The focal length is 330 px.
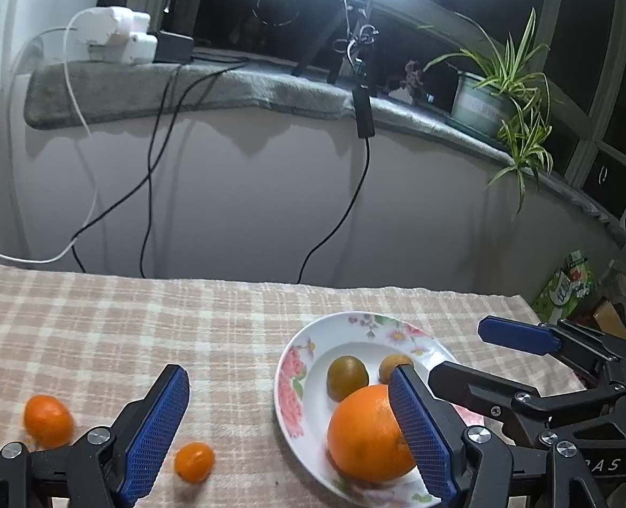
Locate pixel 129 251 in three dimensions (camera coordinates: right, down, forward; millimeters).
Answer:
(-280, -9, 450)

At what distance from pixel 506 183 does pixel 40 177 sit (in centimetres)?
77.2

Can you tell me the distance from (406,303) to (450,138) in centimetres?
26.7

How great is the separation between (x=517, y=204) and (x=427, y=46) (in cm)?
81.8

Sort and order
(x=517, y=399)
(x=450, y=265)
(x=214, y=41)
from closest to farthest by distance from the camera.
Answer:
(x=517, y=399) → (x=450, y=265) → (x=214, y=41)

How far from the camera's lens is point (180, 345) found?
0.251 m

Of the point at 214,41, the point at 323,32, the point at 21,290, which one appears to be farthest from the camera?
the point at 214,41

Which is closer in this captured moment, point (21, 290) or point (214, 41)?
point (21, 290)

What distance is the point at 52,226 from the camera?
1.268ft

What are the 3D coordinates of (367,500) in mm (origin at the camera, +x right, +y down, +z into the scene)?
(36, 147, 156)

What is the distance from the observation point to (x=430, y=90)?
108.1cm

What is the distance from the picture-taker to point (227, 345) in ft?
0.877

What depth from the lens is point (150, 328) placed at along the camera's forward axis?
9.93 inches

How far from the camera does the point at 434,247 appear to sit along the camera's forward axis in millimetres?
589

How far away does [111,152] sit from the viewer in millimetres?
360

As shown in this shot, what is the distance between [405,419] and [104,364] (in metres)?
0.228

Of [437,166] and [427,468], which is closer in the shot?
[427,468]

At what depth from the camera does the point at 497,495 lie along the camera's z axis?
0.048 meters

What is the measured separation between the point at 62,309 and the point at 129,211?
21.5cm

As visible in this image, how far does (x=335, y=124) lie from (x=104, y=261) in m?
0.404

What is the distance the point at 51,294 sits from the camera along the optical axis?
241 mm

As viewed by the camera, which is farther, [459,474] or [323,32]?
[323,32]

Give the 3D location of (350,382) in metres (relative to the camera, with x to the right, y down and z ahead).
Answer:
(0.029, 0.097, 0.236)
